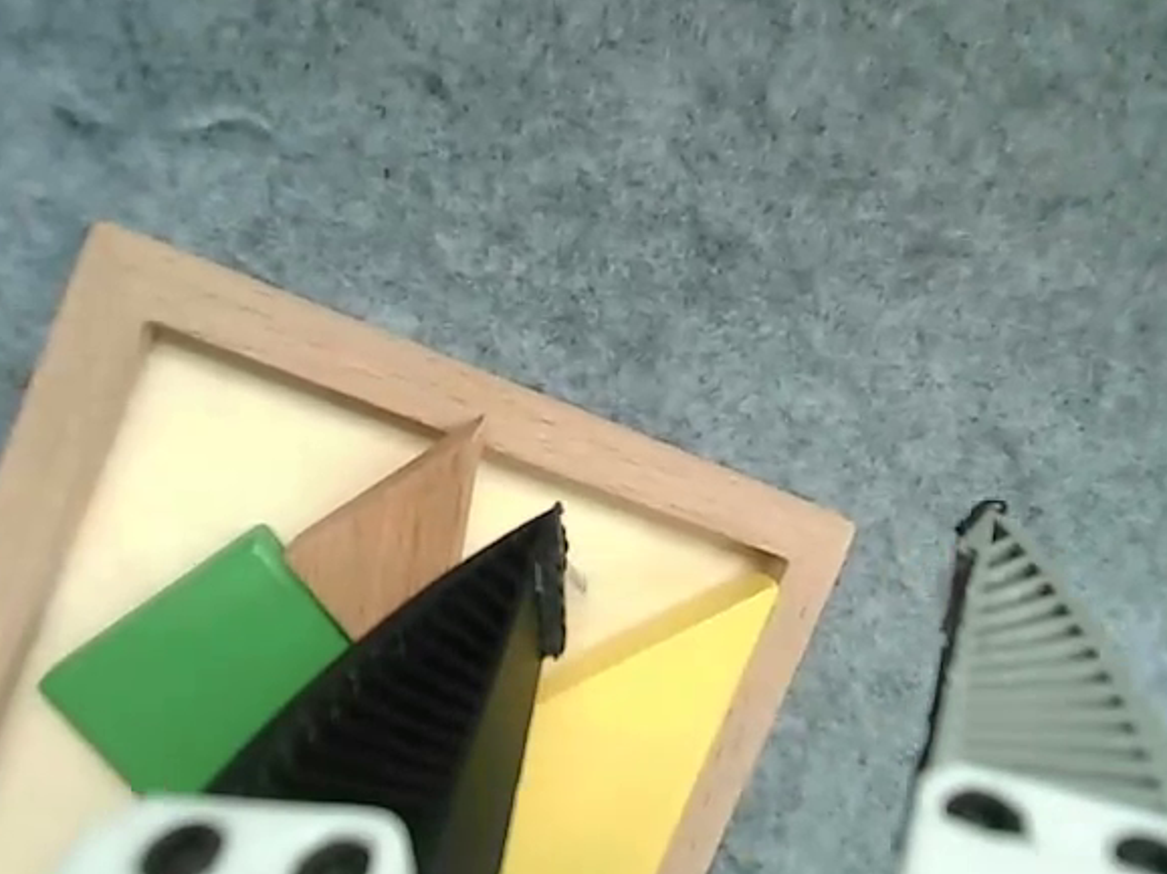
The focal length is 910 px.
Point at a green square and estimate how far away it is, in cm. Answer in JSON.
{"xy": [174, 687], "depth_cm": 12.7}
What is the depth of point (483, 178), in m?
0.138
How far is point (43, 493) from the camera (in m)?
0.121
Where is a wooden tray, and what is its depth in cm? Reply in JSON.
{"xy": [200, 404], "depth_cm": 13.0}
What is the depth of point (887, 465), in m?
0.162
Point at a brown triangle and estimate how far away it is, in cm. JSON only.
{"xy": [394, 539], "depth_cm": 12.9}
